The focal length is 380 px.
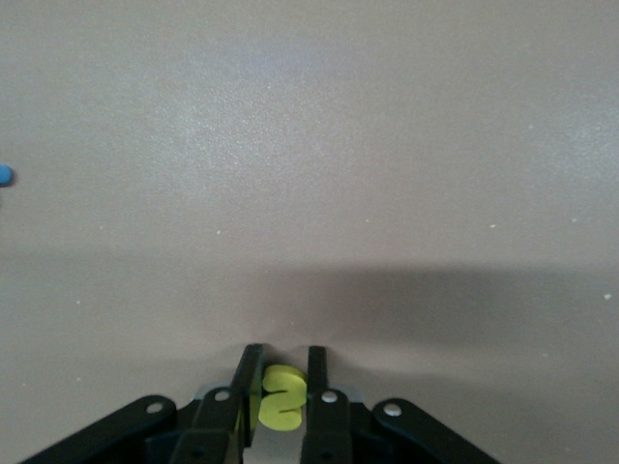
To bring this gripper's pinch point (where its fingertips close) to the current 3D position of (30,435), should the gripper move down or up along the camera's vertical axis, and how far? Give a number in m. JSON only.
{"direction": "down", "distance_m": 0.034}

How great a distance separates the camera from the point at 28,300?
0.169 m

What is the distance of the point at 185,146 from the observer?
0.527 feet

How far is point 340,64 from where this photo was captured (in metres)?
0.154

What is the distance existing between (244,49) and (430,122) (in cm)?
8.4

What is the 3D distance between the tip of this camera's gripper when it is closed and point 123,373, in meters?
0.075

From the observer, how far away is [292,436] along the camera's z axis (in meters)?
0.164

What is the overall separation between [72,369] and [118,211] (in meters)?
0.076

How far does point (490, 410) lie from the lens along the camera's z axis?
0.514ft

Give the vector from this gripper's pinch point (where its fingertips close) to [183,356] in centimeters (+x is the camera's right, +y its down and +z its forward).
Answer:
(-4.6, -0.5, 0.2)

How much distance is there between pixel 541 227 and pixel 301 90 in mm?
114

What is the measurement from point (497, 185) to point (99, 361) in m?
0.190

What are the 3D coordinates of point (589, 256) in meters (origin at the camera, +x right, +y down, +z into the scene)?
(0.113, 0.009, 0.151)

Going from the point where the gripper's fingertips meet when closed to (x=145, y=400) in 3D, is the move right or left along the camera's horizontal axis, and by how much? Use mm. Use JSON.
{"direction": "left", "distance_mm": 39}

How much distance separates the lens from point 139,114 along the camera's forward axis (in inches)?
6.35

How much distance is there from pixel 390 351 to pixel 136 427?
9.9 centimetres

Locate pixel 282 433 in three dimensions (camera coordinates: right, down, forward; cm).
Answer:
(-1.3, 8.8, 16.4)

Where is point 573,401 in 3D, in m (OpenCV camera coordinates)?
(0.108, 0.070, 0.154)

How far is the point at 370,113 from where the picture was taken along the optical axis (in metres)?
0.154

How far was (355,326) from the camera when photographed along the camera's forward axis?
15.9 centimetres

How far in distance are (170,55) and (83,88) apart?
0.042 m

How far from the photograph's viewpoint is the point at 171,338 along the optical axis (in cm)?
16.5
